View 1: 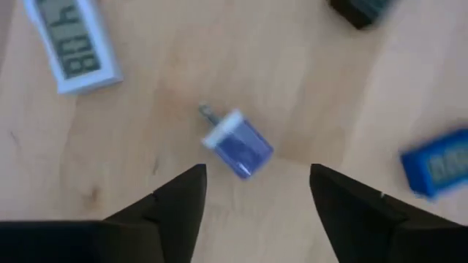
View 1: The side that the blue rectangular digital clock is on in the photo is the right.
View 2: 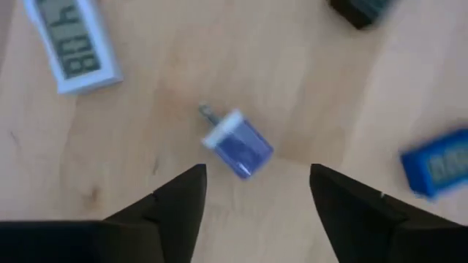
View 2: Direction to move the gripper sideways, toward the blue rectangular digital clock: right.
